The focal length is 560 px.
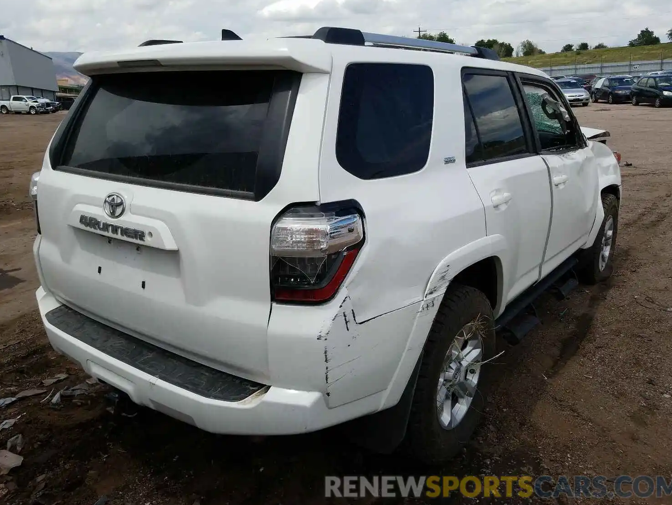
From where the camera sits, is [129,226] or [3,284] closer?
[129,226]

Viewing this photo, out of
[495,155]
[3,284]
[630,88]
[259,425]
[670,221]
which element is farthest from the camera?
[630,88]

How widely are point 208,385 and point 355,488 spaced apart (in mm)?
976

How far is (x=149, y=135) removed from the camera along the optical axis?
2.43 meters

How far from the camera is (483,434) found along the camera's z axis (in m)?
3.06

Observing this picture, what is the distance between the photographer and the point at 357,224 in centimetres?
205

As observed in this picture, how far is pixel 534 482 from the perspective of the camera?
270cm

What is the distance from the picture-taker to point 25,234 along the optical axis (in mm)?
7174

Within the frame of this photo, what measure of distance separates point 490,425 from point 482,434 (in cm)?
10

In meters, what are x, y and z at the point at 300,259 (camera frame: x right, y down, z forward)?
(-0.13, 0.02, 1.96)

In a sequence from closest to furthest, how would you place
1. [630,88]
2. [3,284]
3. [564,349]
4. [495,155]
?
[495,155] → [564,349] → [3,284] → [630,88]

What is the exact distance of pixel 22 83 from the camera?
60.3 metres

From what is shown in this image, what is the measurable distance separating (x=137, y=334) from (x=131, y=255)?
0.38 meters

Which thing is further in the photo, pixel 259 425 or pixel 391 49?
pixel 391 49

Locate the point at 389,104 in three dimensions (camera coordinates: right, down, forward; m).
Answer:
(0.23, -0.63, 2.38)

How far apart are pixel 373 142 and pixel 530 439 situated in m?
1.87

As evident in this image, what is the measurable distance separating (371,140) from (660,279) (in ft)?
14.3

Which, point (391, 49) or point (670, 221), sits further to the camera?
point (670, 221)

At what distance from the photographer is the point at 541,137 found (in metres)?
3.86

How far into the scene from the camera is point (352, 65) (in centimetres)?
219

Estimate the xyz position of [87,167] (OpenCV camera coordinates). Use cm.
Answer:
(-118, -41, 264)

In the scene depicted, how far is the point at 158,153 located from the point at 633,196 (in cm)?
886

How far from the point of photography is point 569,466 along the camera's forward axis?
280 cm
